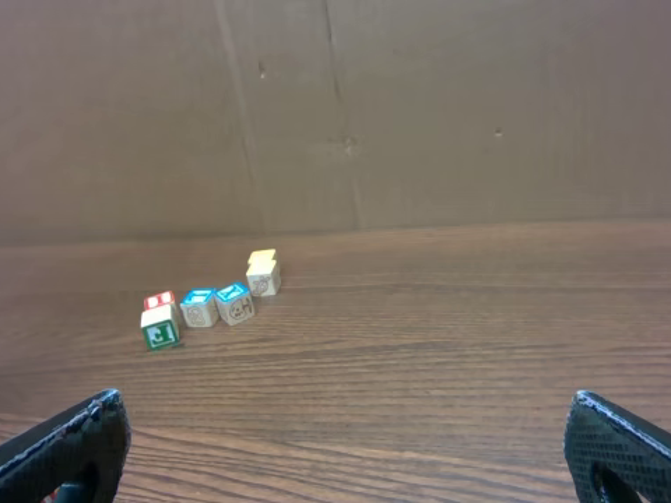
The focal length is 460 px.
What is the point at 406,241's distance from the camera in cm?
59.6

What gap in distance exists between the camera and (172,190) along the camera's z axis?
0.712m

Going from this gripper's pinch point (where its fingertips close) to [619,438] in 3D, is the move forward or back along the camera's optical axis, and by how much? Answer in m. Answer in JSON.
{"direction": "back", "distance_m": 0.019}

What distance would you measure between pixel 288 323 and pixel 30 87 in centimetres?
58.6

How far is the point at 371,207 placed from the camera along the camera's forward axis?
63.3 centimetres

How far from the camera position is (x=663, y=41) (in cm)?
46.1

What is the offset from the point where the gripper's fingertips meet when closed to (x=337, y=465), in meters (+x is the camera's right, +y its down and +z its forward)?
(0.000, 0.109, 0.209)

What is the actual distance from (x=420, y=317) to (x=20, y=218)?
789mm

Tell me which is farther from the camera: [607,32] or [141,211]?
[141,211]

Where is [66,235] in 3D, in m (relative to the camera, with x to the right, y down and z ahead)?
(-0.489, -0.029, 0.828)

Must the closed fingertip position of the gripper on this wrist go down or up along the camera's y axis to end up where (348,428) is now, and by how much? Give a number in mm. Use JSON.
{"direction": "down", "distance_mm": 95}

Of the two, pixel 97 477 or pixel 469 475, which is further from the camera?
pixel 469 475

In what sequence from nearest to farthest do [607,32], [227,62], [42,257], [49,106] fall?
1. [607,32]
2. [227,62]
3. [49,106]
4. [42,257]

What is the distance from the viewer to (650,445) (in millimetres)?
69

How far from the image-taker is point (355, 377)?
0.378 m

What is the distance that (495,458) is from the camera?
0.946ft

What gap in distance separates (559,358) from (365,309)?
186 millimetres

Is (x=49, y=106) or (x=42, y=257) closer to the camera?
(x=49, y=106)

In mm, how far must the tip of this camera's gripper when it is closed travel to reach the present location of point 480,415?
262

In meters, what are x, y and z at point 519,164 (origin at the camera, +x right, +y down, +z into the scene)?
(0.228, -0.108, 0.556)

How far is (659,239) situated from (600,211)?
0.250 feet

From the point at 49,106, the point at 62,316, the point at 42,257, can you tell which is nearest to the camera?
the point at 62,316

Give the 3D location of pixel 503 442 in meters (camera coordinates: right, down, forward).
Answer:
(0.112, 0.127, 0.298)

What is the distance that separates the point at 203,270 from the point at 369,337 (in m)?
0.290

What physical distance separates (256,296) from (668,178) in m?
0.499

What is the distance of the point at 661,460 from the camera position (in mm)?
66

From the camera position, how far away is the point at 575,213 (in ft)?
1.849
